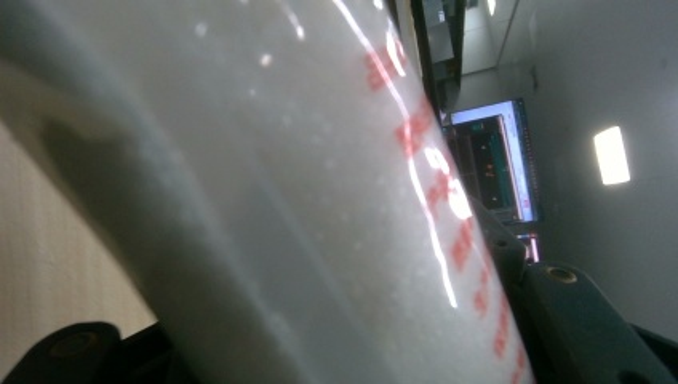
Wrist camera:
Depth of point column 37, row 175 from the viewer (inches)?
5.8 in

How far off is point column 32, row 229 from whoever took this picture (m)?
0.143 m

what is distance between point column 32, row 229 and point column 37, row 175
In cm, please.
2.3 cm

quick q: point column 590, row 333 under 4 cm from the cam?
no

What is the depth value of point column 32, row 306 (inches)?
5.5 in

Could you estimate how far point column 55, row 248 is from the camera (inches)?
5.9 in

